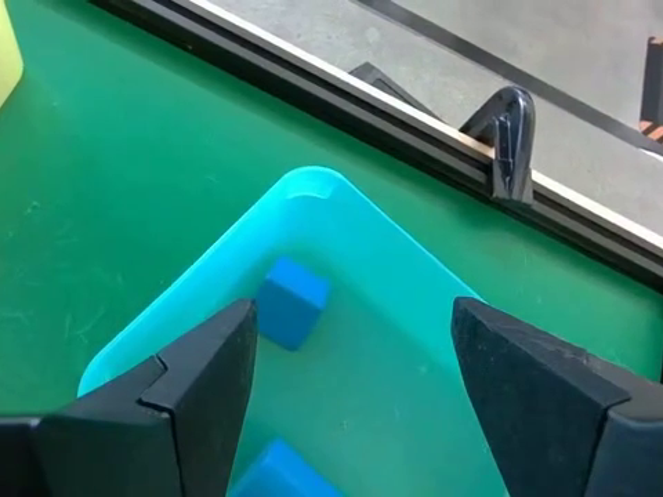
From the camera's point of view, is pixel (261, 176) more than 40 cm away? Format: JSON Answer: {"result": false}
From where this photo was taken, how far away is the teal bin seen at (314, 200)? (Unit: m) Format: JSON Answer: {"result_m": 0.194}
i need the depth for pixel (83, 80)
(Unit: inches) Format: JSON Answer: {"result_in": 9.6}
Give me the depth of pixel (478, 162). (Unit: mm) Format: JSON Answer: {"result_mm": 271}
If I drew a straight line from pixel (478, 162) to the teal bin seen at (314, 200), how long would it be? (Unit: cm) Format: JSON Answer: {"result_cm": 12.7}
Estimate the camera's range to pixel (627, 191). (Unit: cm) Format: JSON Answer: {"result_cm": 144.1}
